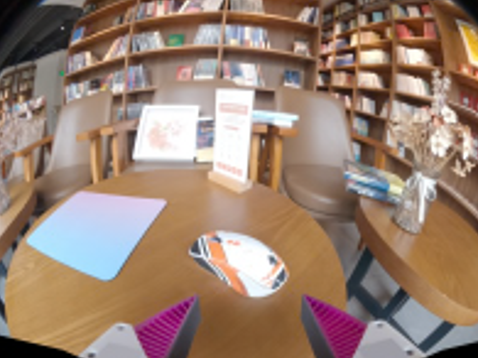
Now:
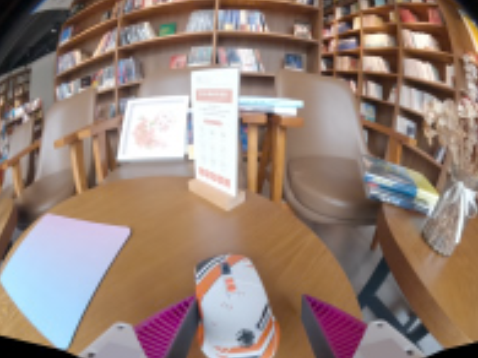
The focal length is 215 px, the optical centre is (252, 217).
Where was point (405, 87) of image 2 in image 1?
[396, 101]
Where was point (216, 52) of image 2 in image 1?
[221, 66]
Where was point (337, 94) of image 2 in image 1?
[329, 109]
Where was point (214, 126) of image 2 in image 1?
[232, 130]
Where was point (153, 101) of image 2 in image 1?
[166, 108]
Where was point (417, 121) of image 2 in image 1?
hidden
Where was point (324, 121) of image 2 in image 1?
[317, 133]
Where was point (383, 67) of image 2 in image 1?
[377, 82]
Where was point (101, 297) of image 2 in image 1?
[146, 242]
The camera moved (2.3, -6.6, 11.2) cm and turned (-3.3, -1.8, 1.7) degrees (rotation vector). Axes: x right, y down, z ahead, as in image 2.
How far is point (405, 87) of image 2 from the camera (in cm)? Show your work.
In image 1: (396, 101)
Lens distortion: too large to triangulate
Estimated depth ≈ 139.0 cm
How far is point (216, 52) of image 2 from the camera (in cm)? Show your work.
In image 1: (221, 66)
Lens distortion: too large to triangulate
Estimated depth ≈ 129.1 cm
